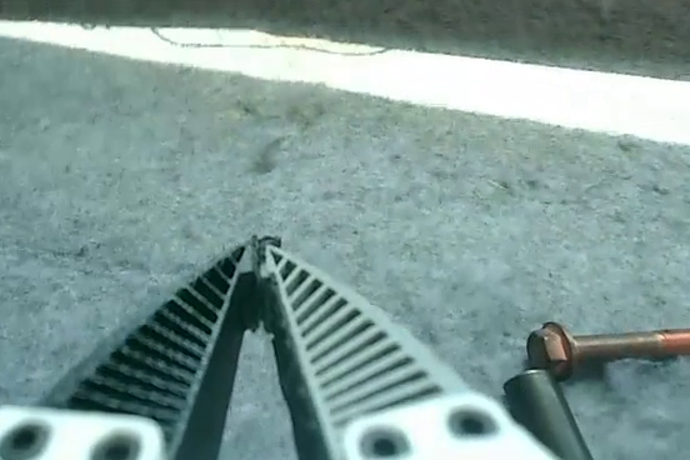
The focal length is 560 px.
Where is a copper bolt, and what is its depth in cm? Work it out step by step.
Pixel: (558, 351)
Edges: (526, 349), (670, 356)
Apparent size = √((670 − 526)² + (356 − 349)²) = 144 px
Real size ≈ 5.5 cm
Depth = focal length × real size / apparent size = 560 × 5.5 / 144 = 21.4 cm
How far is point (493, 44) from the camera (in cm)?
36.8
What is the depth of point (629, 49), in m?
0.364
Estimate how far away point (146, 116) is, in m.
0.317
